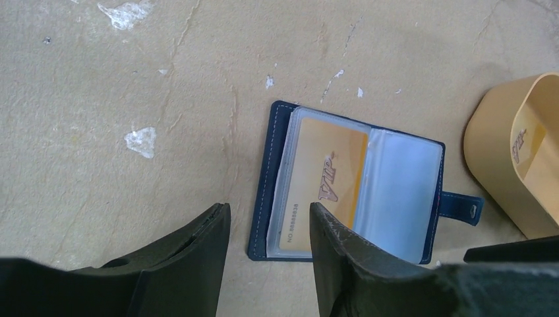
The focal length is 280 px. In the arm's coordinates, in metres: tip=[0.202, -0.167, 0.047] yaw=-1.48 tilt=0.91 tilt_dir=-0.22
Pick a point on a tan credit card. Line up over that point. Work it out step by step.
Tan credit card: pixel (331, 151)
Going straight down, the gripper lands at: (250, 201)
Error right in the image: about 0.052 m
Error up in the image: about 0.032 m
Image right, in the arm's axes = (cos(yaw), sin(yaw)) = (cos(-1.48), sin(-1.48)) = (0.091, -0.996)
Image up, in the arm's axes = (-sin(yaw), cos(yaw)) = (0.996, 0.091)
Move = error right * image right + error up * image up = 0.052 * (0.091, -0.996) + 0.032 * (0.996, 0.091) = (0.037, -0.049) m
Goal = tip + move = (0.202, -0.167) + (0.037, -0.049) = (0.239, -0.216) m
Distance to move = sqrt(0.037^2 + (-0.049)^2) = 0.061 m
Lined up before the move (within 0.02 m)? 0.061 >= 0.02, so no
